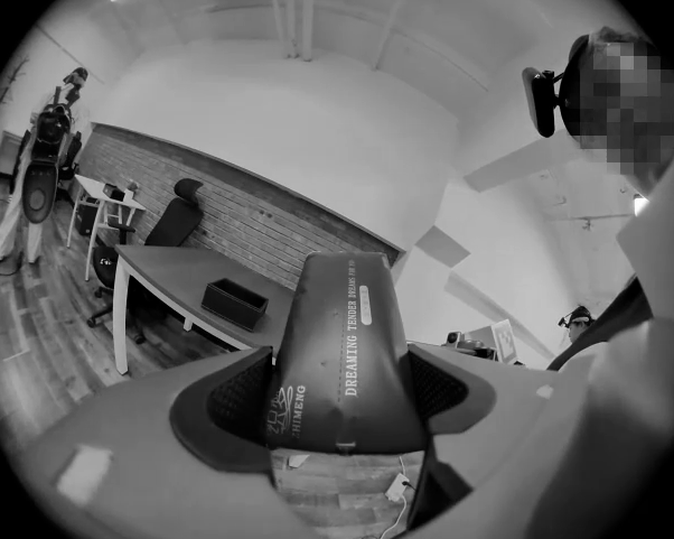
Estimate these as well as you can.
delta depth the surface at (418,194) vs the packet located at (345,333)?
1098 mm.
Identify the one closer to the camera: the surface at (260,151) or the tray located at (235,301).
The tray located at (235,301).
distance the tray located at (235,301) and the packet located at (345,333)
540 mm.
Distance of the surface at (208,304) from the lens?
489 mm.
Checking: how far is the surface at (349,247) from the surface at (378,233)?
250 mm.
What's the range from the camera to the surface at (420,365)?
71 mm.
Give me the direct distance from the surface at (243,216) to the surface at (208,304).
927 mm.
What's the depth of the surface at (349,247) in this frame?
1306 mm.
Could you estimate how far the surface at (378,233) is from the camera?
1189 mm.
